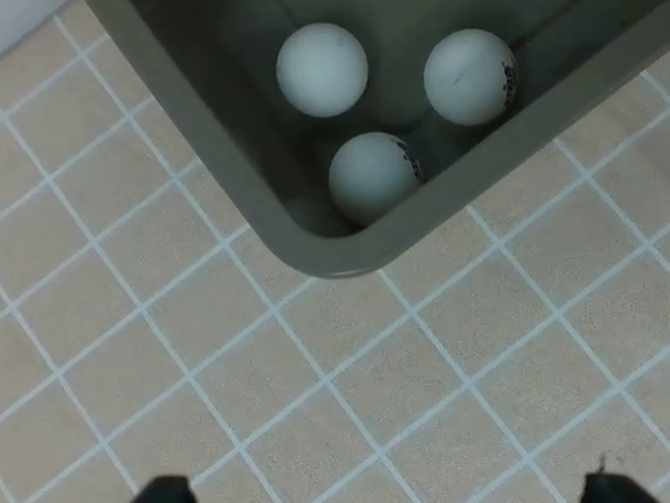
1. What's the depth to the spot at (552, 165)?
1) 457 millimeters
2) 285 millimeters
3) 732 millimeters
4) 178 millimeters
1
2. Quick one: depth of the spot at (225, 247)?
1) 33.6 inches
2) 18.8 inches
2
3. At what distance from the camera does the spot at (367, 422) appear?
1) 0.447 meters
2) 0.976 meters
1
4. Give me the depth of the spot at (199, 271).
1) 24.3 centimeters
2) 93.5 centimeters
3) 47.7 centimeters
3
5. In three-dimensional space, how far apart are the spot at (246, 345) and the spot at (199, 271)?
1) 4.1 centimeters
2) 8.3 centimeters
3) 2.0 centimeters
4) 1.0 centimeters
1
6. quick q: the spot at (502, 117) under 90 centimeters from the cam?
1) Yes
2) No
1
